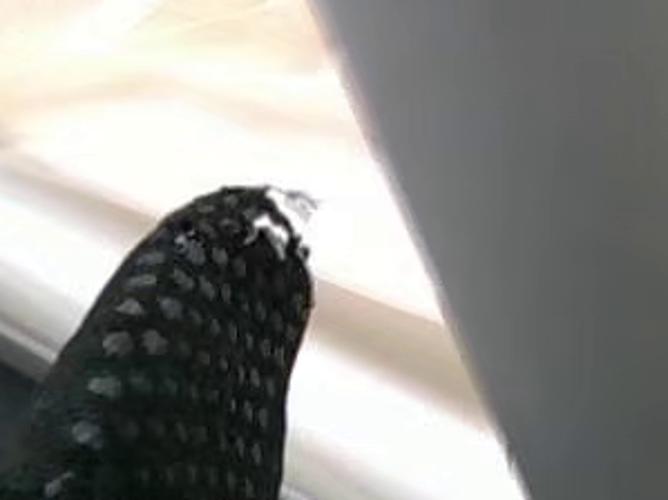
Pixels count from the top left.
The distance between the lens and point (186,335) is 77 mm.
The depth of point (206,393) is 76 mm.
The estimated depth of point (555,440) from the camera is 76 mm.
Measured from the camera, point (206,485) is 73 mm away.
The camera is separated from point (215,277) by 82 mm.
The range from the camera to point (115,373) is 72 mm.
